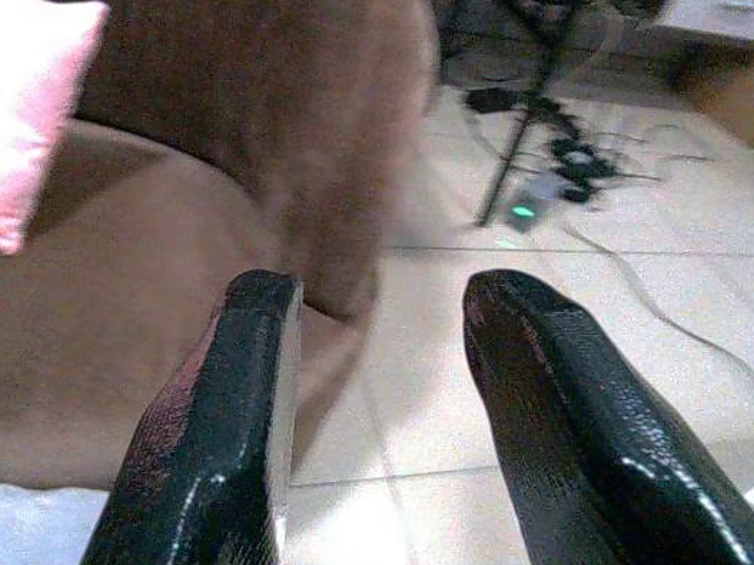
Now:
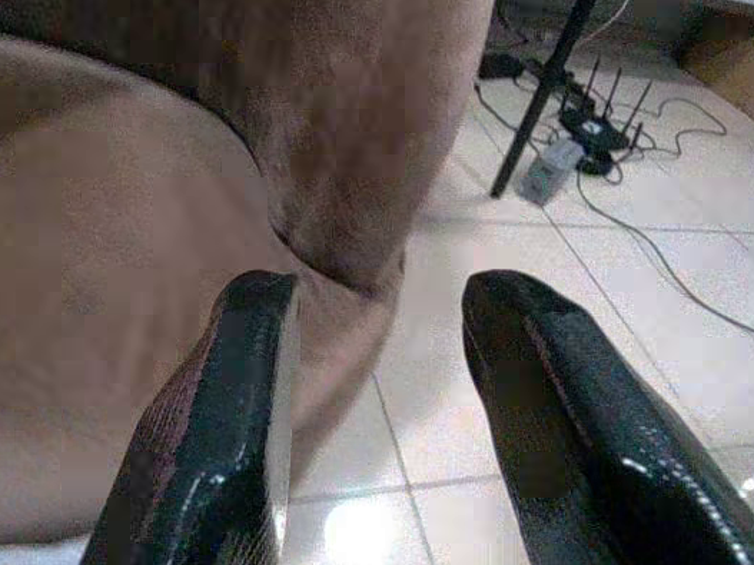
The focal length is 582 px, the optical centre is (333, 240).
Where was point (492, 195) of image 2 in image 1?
[478, 223]
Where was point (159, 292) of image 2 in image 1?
[187, 321]
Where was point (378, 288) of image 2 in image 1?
[352, 315]
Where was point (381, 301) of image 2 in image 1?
[354, 325]
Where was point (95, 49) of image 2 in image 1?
[135, 125]
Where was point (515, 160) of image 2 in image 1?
[502, 191]
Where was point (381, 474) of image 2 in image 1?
[370, 467]
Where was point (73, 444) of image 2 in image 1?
[130, 426]
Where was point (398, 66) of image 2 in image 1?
[355, 158]
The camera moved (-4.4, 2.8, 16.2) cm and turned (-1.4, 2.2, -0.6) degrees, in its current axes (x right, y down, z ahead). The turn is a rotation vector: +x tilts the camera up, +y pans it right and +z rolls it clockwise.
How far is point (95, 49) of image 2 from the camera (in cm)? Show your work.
Match in image 1: (135, 125)
Lens distortion: small
Without the rotation = (135, 125) rotated by (1.4, -2.2, 0.6) degrees = (110, 106)
Parallax in y = 106 - 49 = 57 px
Pixels from centre = 106 - 240 = -134 px
Depth = (focal length × move down - pixels from centre × move ahead) / parallax = (582 × 2.8 - (-134) × 16.2) / 57 = (1629.6 - (-2170.8)) / 57 = 3800.4 / 57 = 66.7 cm
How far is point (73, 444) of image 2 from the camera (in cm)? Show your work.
Match in image 1: (130, 426)
Lens distortion: small
Without the rotation = (130, 426) rotated by (1.4, -2.2, 0.6) degrees = (104, 411)
Parallax in y = 411 - 444 = -33 px
Pixels from centre = 411 - 240 = 171 px
Depth = (focal length × move down - pixels from centre × move ahead) / parallax = (582 × 2.8 - 171 × 16.2) / (-33) = (1629.6 - 2770.2) / (-33) = -1140.6 / (-33) = 34.6 cm
